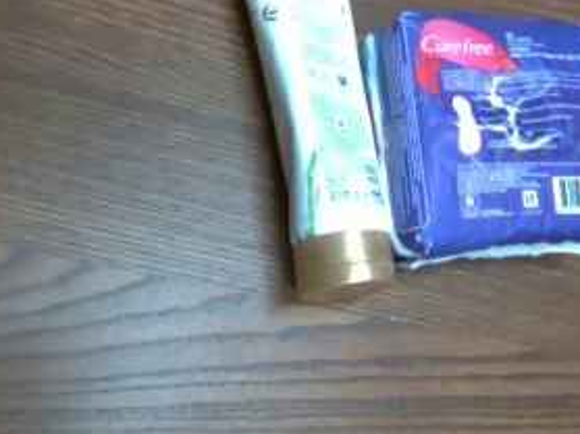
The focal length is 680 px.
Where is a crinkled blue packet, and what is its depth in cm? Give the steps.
Position in the image: (483, 82)
Edges: (474, 16), (515, 255)
Size in the image = √((515 − 474)² + (255 − 16)²) = 242 px
Physical size ≈ 12.5 cm
Depth = focal length × physical size / size in the image = 680 × 12.5 / 242 = 35.1 cm
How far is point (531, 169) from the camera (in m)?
0.336
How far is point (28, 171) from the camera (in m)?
0.328
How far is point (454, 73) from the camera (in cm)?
33.6
